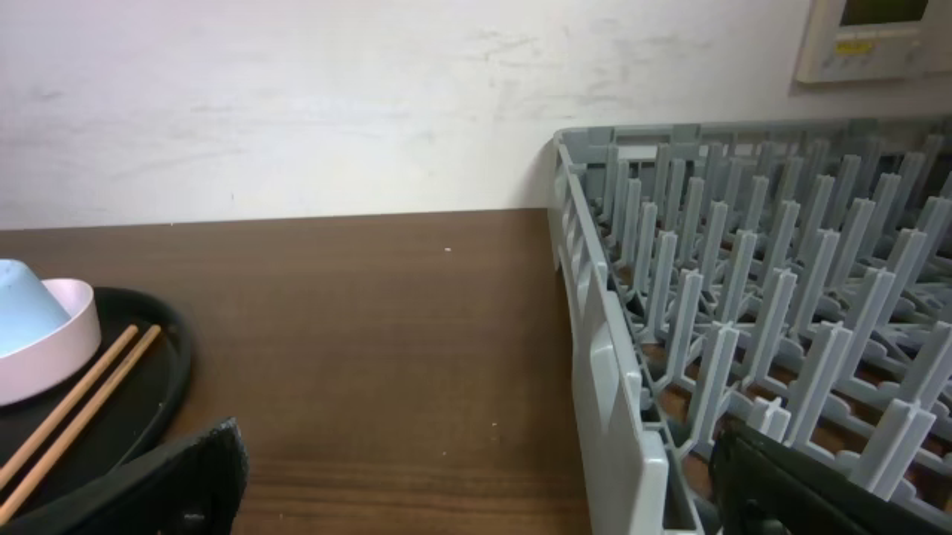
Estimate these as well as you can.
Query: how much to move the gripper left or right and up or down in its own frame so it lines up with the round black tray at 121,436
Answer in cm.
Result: The gripper should go 23.6 centimeters left and 16.6 centimeters down.
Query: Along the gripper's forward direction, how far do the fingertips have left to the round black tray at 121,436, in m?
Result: Approx. 0.170 meters.
